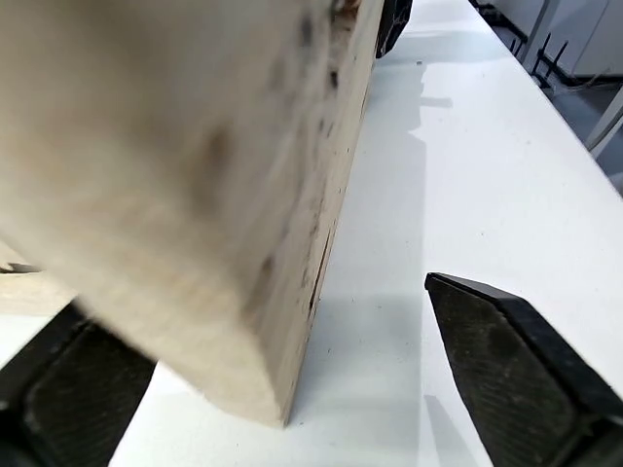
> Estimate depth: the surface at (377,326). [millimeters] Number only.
127
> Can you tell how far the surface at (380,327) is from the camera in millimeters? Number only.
127
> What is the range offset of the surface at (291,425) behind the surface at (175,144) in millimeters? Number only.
66
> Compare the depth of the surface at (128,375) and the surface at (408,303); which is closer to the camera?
surface at (128,375)
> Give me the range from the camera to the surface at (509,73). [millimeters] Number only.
264
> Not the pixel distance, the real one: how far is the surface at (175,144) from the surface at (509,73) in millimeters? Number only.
332
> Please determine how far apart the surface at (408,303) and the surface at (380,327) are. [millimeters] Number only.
19
